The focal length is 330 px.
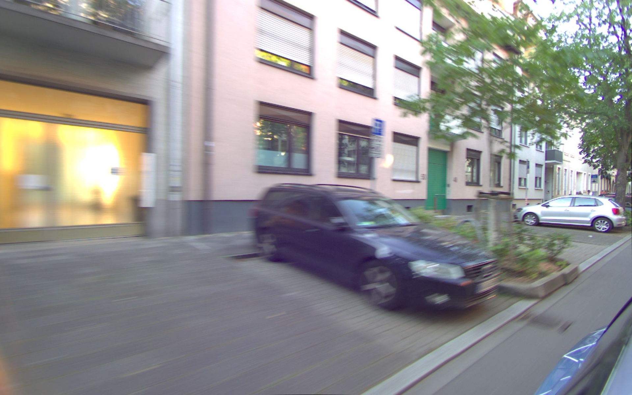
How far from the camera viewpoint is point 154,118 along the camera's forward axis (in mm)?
7559

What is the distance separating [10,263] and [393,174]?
11.9m

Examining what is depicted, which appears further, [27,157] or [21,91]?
[21,91]

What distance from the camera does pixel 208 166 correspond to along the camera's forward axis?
8137 millimetres

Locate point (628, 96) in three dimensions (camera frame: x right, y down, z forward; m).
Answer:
(13.51, -3.99, 13.93)

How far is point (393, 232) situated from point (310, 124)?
6.98 m

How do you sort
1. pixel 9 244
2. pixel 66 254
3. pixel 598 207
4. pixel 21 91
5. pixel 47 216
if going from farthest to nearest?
pixel 598 207
pixel 21 91
pixel 47 216
pixel 9 244
pixel 66 254

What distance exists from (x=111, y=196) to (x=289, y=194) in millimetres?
4219

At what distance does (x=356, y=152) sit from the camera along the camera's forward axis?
12.2 m

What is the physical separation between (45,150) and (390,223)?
6.83 metres

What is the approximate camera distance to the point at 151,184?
7523mm

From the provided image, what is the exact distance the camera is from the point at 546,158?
26.7 meters

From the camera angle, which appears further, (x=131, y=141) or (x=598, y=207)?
(x=598, y=207)

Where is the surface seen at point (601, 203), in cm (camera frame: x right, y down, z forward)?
(1176, 39, 1326)

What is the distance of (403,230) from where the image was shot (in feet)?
14.2

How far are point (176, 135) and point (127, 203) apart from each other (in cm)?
188

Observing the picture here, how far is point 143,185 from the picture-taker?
763 centimetres

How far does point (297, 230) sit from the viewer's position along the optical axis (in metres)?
5.58

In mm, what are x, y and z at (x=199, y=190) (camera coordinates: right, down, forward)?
(-2806, -90, 8143)

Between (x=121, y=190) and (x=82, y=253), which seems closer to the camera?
(x=82, y=253)

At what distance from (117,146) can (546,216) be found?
1656cm

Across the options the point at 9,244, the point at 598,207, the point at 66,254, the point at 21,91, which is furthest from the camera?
the point at 598,207

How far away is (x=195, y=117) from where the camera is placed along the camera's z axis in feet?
26.4
